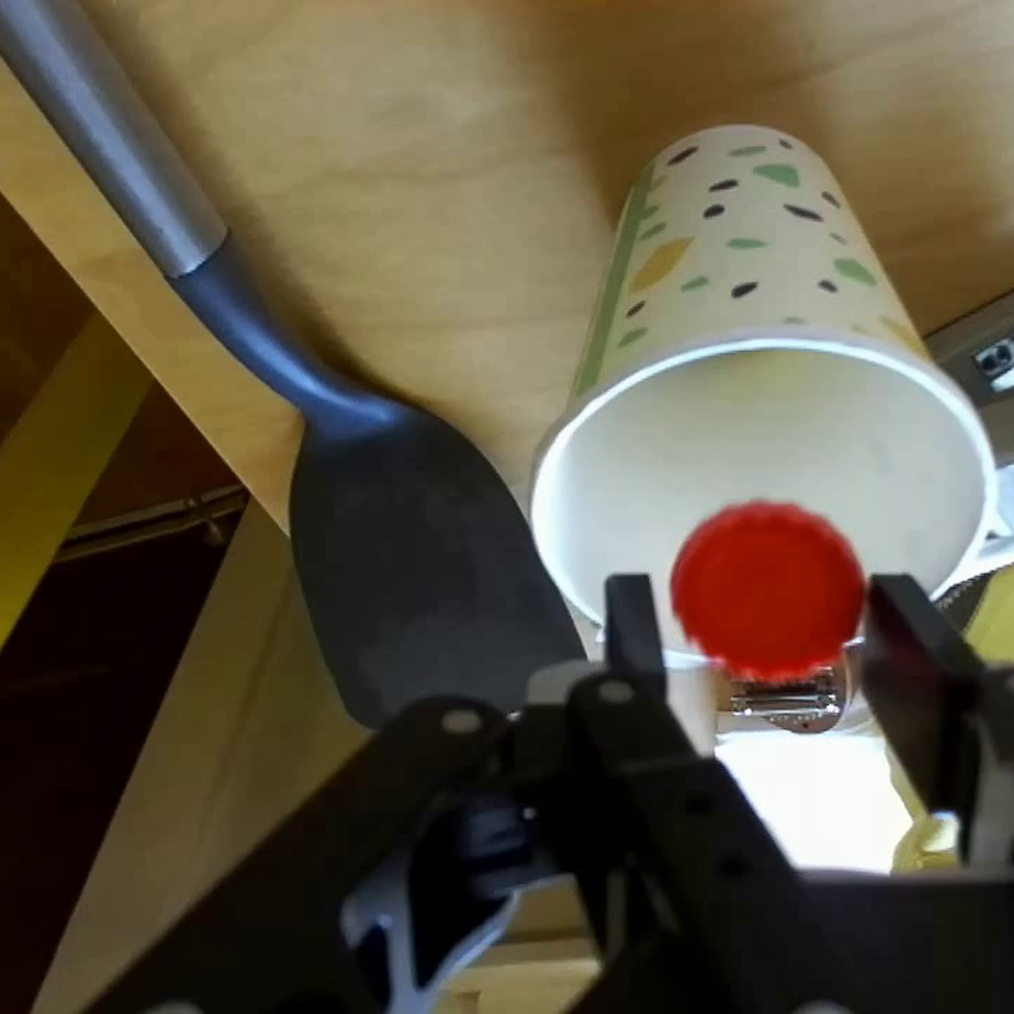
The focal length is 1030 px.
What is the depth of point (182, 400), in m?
0.334
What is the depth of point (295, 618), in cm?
109.4
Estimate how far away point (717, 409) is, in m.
0.276
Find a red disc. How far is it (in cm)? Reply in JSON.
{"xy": [764, 568], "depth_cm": 16.6}
